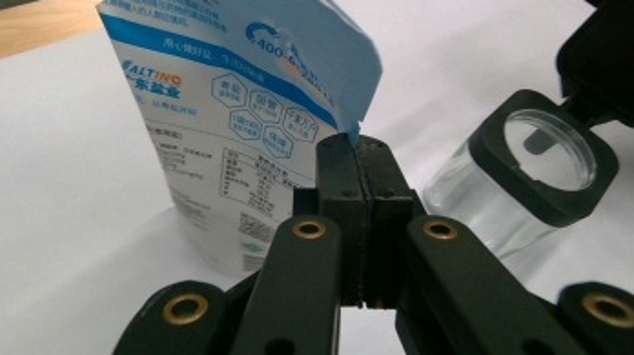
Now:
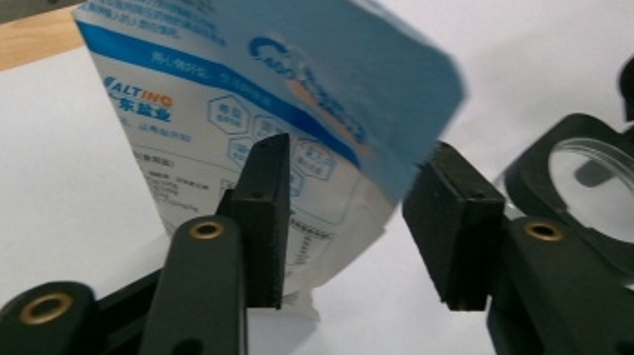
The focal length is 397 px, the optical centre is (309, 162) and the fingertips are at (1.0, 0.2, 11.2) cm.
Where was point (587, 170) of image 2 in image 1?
[533, 138]
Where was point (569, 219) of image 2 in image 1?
[521, 173]
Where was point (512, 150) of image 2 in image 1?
[471, 124]
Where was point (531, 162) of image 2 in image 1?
[489, 130]
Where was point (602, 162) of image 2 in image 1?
[544, 130]
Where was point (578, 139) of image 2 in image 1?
[526, 110]
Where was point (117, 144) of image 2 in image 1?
[114, 127]
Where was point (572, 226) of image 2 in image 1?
[523, 179]
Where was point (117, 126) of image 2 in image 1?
[129, 106]
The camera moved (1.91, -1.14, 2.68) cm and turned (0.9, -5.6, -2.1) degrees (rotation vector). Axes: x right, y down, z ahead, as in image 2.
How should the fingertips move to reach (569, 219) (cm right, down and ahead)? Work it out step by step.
Same point in image 1: (521, 173)
Lens distortion: small
Corrected for the turn = (521, 173) rotated by (-0.9, 5.6, 2.1) degrees = (573, 189)
Shift in y = 189 - 219 = -30 px
Pixels from centre = 189 - 162 = 27 px
Depth = (focal length · move down - pixels from centre · move ahead) / shift = (397 · (-1.14) - 27 · 2.68) / (-30) = (-452.58 - 72.36) / (-30) = -524.94 / (-30) = 17.5 cm
Right of the camera = (x - centre x) · depth / focal length = (569 - 309) · 17.5 / 397 = 11.5 cm
Down from the camera = (y - centre y) · depth / focal length = (219 - 162) · 17.5 / 397 = 2.5 cm
From the fingertips = (right, down, depth) - fingertips = (11.5, 2.5, 17.5) - (1.0, 0.2, 11.2) = (10.5, 2.3, 6.3) cm
Between the fingers? no
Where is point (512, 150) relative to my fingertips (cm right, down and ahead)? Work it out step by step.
Same point in image 1: (471, 124)
Lens distortion: small, but the parallax is too slight for a reliable depth
Estimated depth ≈ 29.9 cm
Right of the camera = (x - centre x) · depth / focal length = (512 - 309) · 29.9 / 397 = 15.3 cm
Down from the camera = (y - centre y) · depth / focal length = (150 - 162) · 29.9 / 397 = -0.9 cm
From the fingertips = (right, down, depth) - fingertips = (15.3, -0.9, 29.9) - (1.0, 0.2, 11.2) = (14.3, -1.1, 18.7) cm
Between the fingers? no
